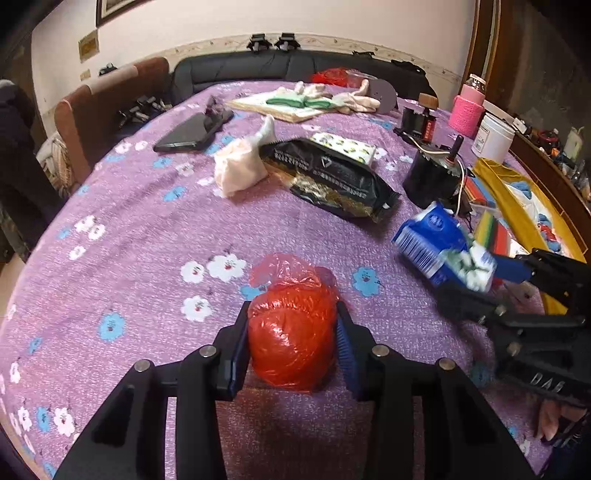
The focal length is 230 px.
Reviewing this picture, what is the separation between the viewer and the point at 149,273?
0.463ft

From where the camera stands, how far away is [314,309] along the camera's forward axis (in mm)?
99

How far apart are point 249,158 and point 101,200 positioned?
0.604ft

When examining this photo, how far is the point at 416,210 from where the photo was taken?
0.203 m

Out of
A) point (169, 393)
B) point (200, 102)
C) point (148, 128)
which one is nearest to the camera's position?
point (169, 393)

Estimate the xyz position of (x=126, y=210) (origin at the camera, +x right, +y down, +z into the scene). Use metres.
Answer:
(-0.165, -0.038, 0.178)

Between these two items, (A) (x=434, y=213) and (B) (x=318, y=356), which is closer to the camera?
(B) (x=318, y=356)

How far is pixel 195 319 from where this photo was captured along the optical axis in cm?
12.5

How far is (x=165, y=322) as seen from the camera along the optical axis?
0.396 feet

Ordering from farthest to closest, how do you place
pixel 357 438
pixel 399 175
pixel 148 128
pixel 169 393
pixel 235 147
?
pixel 148 128, pixel 399 175, pixel 235 147, pixel 357 438, pixel 169 393

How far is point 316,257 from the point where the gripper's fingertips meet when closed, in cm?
4.4

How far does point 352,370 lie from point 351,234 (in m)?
0.122

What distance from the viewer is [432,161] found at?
0.578 feet

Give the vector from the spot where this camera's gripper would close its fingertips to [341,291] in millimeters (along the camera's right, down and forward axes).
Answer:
(31, -7, 14)

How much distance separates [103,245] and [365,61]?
1645 millimetres

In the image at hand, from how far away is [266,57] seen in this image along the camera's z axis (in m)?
1.034

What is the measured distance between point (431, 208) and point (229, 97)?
1.628 ft

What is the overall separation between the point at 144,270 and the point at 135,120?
135.4 centimetres

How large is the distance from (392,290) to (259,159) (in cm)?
14.6

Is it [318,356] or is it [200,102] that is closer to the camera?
[318,356]

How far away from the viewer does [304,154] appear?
18.7 centimetres

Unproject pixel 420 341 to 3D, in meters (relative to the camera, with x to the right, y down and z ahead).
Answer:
(0.082, 0.060, 0.122)

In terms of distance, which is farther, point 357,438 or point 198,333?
point 198,333

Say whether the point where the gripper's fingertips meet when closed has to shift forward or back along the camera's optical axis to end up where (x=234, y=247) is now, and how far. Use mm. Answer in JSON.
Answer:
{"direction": "forward", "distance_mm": 31}

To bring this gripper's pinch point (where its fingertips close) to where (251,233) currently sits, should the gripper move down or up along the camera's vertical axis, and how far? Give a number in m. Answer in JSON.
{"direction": "up", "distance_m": 0.046}

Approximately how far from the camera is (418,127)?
278 mm

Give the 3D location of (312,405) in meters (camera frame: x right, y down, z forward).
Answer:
(0.010, 0.083, 0.099)
